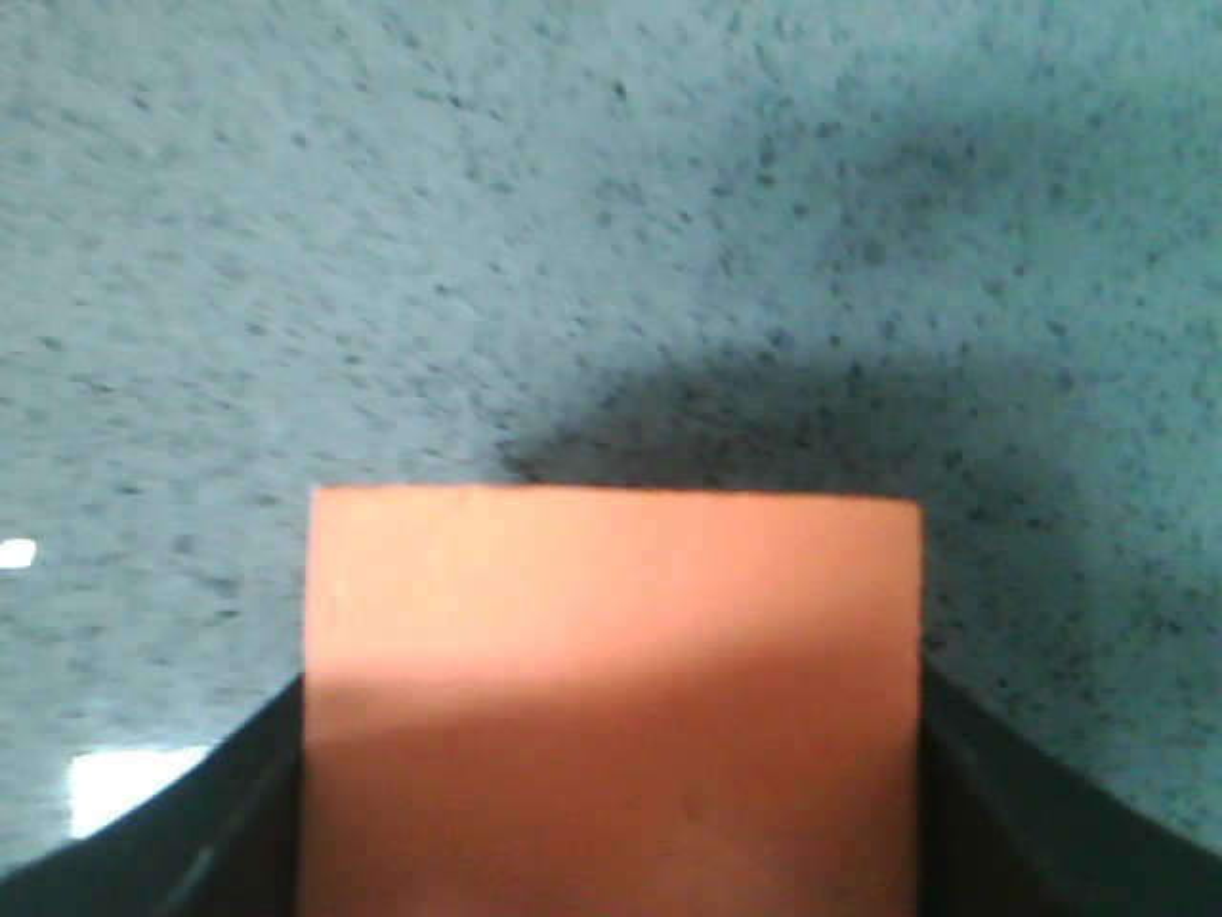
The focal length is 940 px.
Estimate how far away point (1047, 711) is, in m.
0.164
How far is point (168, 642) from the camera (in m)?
0.171
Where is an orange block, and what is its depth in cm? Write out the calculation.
Position in the image: (592, 702)
Edges: (306, 702), (917, 702)
Size in the image = 917 - 306 = 611 px
True size ≈ 5.7 cm
Distance = focal length × true size / size in the image = 940 × 5.7 / 611 = 8.8 cm
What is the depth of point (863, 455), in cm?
16.9
